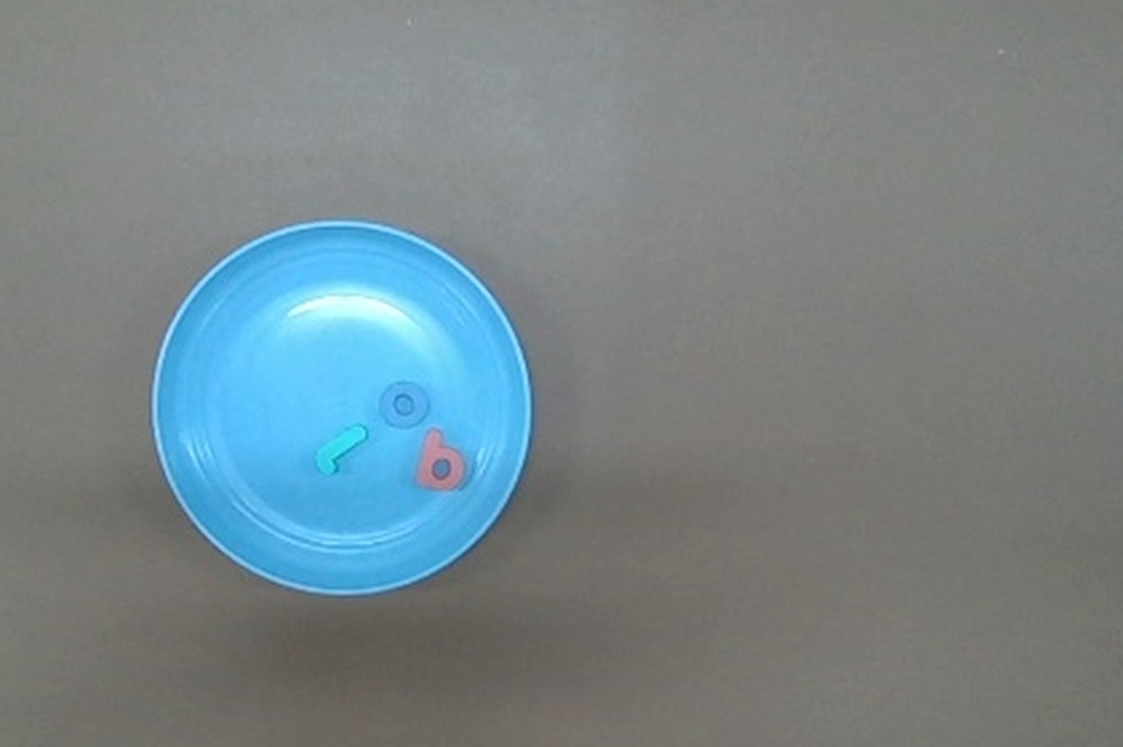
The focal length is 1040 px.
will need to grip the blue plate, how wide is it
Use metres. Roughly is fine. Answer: 0.20 m.
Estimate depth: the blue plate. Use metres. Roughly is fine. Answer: 0.56 m.
